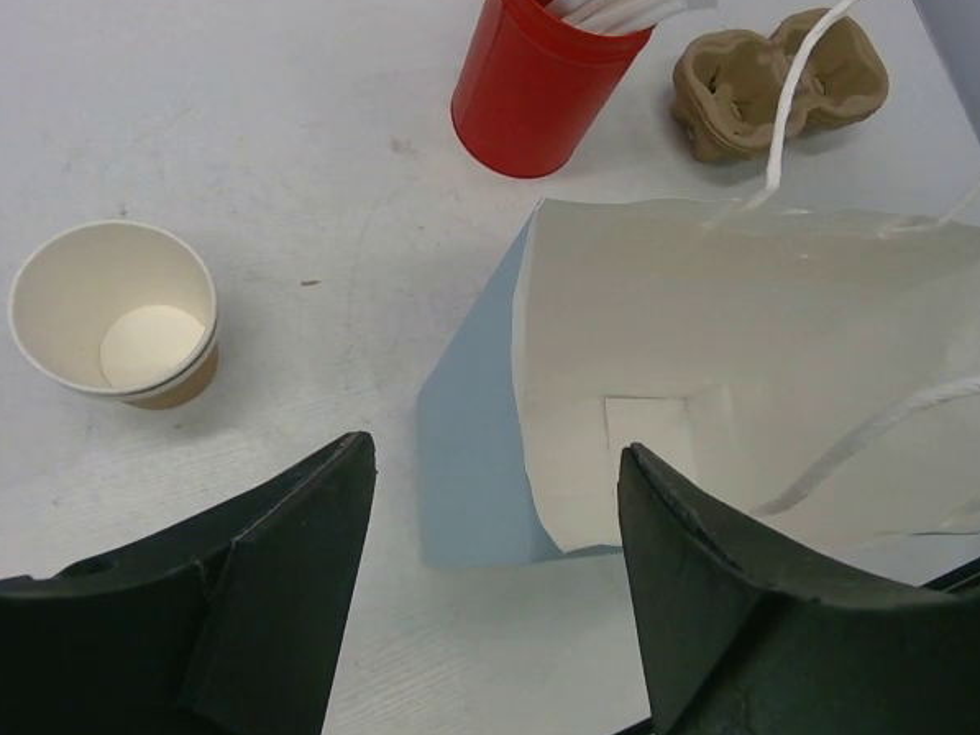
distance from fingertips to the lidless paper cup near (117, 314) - 33 centimeters
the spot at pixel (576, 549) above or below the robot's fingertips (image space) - below
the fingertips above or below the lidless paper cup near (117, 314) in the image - below
